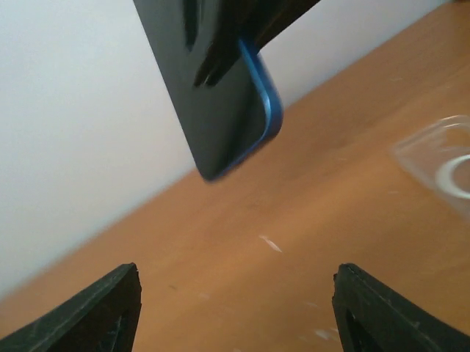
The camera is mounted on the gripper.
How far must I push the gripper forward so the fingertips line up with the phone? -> 5.5 centimetres
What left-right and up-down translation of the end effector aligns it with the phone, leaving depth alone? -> 0.3 centimetres to the left, 4.2 centimetres up
